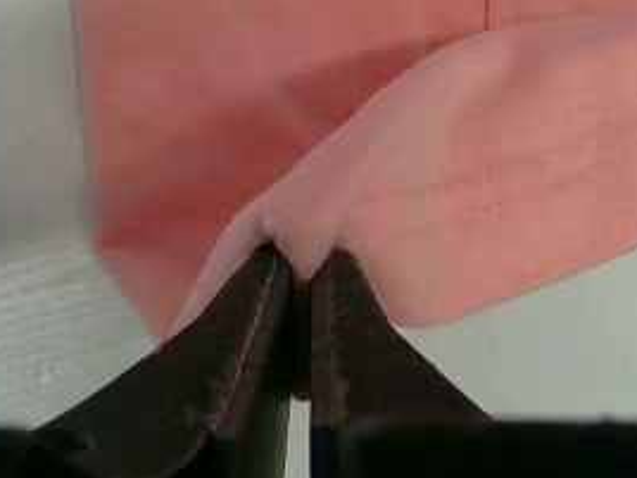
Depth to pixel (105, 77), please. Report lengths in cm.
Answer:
It's 22.8 centimetres away.
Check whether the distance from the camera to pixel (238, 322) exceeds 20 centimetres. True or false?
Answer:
false
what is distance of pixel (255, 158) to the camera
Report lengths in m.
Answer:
Around 0.247 metres.
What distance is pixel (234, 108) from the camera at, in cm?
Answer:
The depth is 24.2 centimetres.
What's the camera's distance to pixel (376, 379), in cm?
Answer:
Roughly 9.2 centimetres from the viewpoint.
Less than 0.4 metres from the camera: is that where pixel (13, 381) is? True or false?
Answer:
true
